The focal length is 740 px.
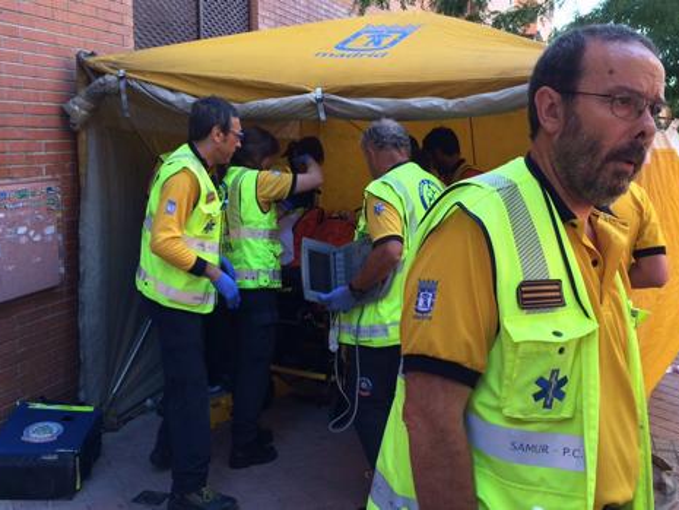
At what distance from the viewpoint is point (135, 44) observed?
5.78m

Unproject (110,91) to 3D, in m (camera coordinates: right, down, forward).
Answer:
(-1.45, -1.04, 4.70)

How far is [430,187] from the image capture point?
3992 mm

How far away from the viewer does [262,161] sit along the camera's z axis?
192 inches

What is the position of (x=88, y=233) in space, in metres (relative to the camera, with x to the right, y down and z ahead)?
(-1.66, -0.15, 4.93)

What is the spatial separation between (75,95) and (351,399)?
2.69m

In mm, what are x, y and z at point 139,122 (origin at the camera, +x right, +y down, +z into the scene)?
(-1333, -886, 4950)

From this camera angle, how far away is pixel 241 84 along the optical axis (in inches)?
176

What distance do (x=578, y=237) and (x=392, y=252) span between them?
209 centimetres

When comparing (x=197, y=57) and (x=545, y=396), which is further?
(x=197, y=57)

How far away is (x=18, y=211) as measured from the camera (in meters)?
4.46

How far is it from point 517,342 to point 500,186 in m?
0.36

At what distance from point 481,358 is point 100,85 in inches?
154

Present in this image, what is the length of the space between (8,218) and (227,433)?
210cm

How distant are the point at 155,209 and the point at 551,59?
101 inches

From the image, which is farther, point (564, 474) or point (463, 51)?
point (463, 51)

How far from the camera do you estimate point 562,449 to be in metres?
1.50

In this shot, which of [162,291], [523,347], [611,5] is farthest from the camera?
[611,5]

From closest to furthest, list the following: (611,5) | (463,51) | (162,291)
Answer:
(162,291)
(463,51)
(611,5)

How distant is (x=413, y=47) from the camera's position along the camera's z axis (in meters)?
4.73

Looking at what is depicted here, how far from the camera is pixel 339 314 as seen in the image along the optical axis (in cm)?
411

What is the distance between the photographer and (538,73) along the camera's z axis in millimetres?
1691

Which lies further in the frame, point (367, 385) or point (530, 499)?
point (367, 385)
